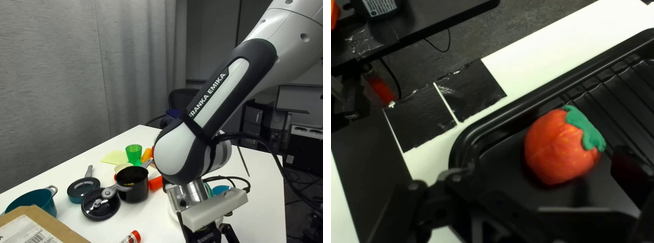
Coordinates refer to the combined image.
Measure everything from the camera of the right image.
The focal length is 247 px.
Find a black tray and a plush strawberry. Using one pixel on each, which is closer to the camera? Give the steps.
Black tray: at (644, 91), depth ≈ 22.2 cm
Plush strawberry: at (562, 148), depth ≈ 15.9 cm
Depths: 15.9 < 22.2
Closer: plush strawberry
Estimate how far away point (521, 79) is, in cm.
23.3
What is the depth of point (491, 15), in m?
1.26
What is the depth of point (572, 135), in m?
0.16
